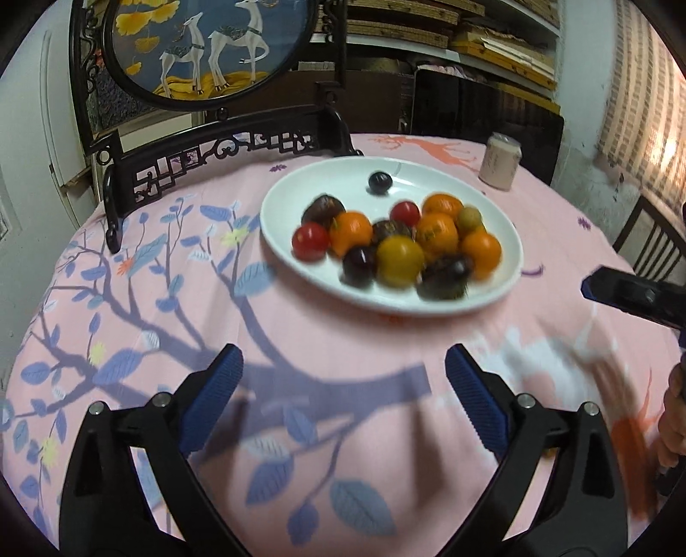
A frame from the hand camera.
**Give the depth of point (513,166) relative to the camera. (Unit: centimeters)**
34.7 cm.

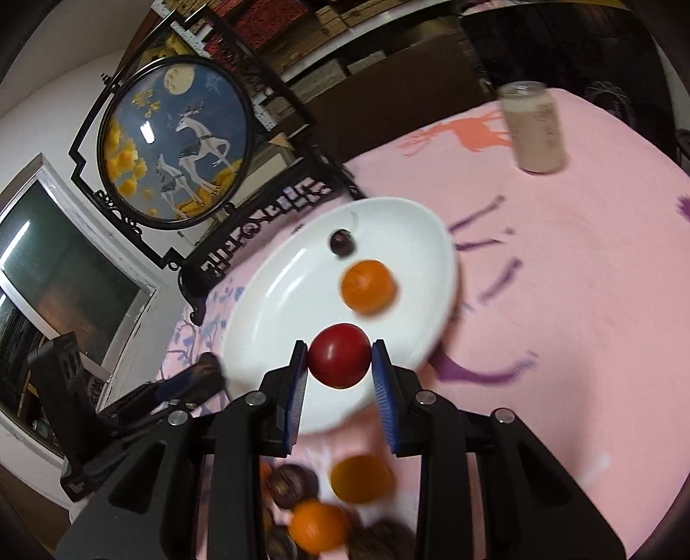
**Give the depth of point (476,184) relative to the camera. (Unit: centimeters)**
25.0 cm.

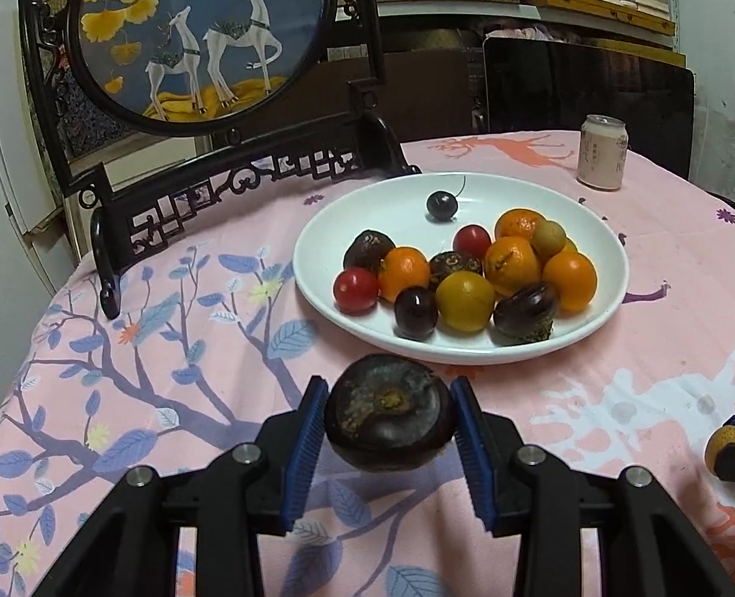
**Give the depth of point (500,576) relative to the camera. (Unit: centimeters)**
11.6 cm.

